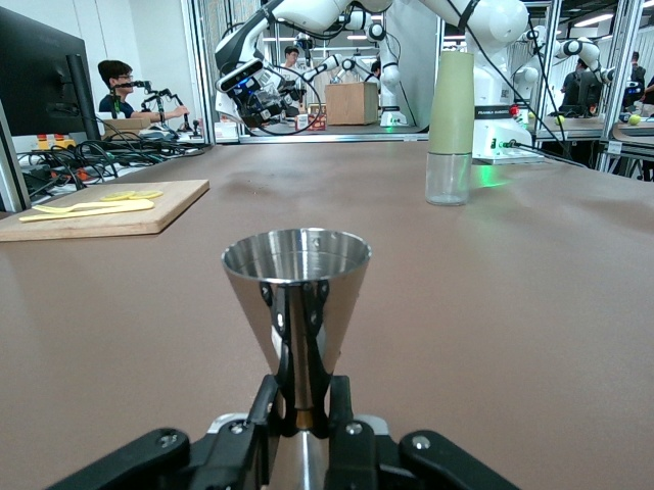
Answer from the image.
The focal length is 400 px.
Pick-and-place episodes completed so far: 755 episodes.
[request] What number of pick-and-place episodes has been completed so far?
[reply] A total of 755 episodes has been completed so far.
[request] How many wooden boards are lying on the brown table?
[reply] There is one wooden board on the table.
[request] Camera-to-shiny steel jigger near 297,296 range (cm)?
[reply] 11.0
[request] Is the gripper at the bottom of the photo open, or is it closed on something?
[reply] The gripper is closed around a shiny metal object.
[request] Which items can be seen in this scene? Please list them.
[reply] Steel jigger, wooden board, yellow utensils, green and clear bottle-like object, monitor, cables, robot arms, cardboard box, people
